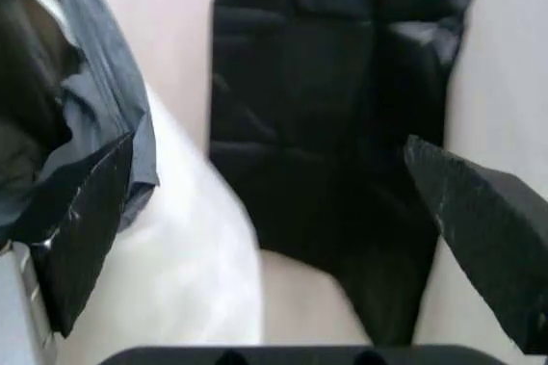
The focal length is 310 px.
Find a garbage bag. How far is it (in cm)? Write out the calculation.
Position in the image: (339, 19)
Endpoints: (212, 95), (442, 130)
Apparent size = √((442 − 212)² + (130 − 95)²) = 233 px
Actual size ≈ 24.1 cm
Distance from the camera = focal length × actual size / apparent size = 310 × 24.1 / 233 = 32.1 cm
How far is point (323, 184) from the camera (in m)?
0.38
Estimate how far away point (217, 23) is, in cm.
37.0
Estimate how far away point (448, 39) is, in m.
0.23
